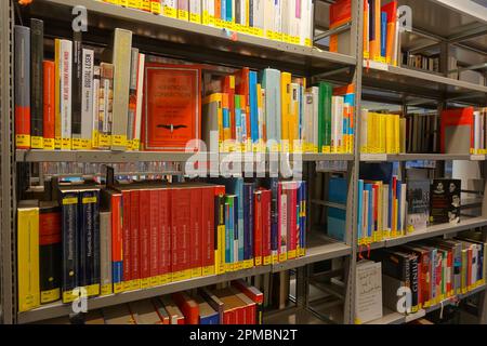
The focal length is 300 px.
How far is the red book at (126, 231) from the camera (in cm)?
95.8
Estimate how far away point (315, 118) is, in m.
1.307
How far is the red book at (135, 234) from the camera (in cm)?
96.9
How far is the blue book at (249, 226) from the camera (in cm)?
114.8
